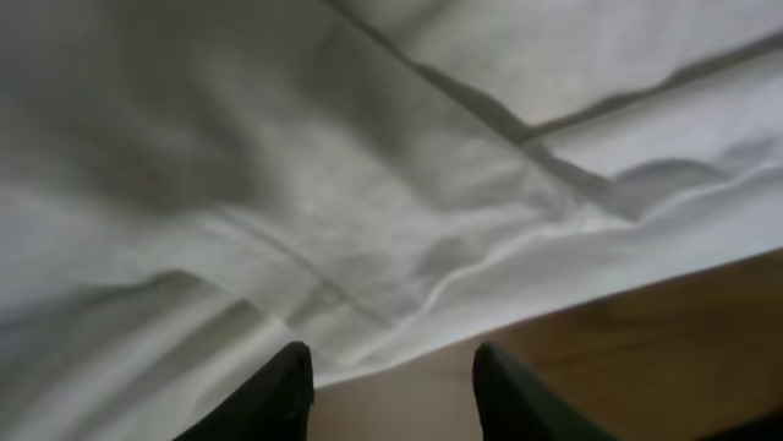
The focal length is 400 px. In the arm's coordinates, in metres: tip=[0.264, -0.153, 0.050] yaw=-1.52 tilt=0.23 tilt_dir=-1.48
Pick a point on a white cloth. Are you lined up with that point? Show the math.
White cloth: pixel (275, 188)
Spot straight below the gripper: (354, 242)
Gap right in the picture ~ -0.026 m
Gap up in the picture ~ 0.024 m
Picture right, in the arm's axes = (cos(yaw), sin(yaw)) = (cos(-1.52), sin(-1.52)) = (0.051, -0.999)
Picture up, in the arm's axes = (-sin(yaw), cos(yaw)) = (0.999, 0.051)
Move = gap right * picture right + gap up * picture up = -0.026 * (0.051, -0.999) + 0.024 * (0.999, 0.051) = (0.023, 0.027) m
Goal = tip + move = (0.264, -0.153) + (0.023, 0.027) = (0.287, -0.126) m
Distance to move = sqrt(0.023**2 + 0.027**2) = 0.035 m
Lined up (within 0.02 m)? 0.035 >= 0.02, so no
